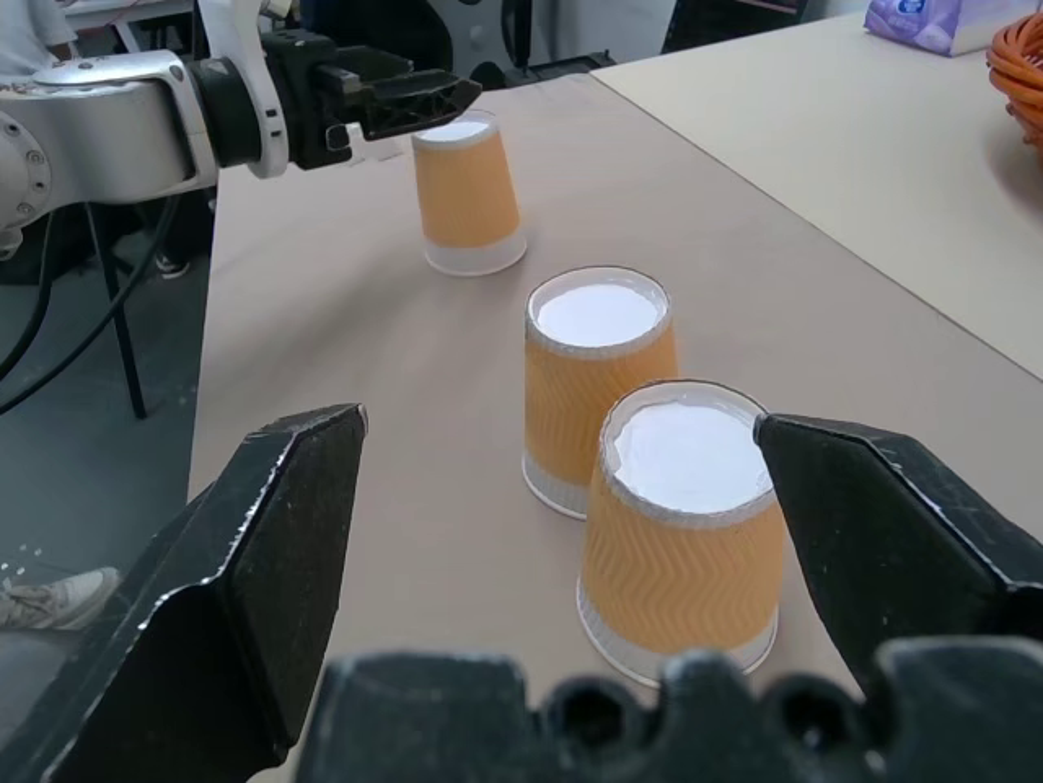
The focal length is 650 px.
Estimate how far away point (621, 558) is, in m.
0.187
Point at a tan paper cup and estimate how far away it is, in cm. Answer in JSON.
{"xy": [686, 529], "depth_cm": 16.5}
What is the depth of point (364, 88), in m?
0.315
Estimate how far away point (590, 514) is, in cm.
19.7
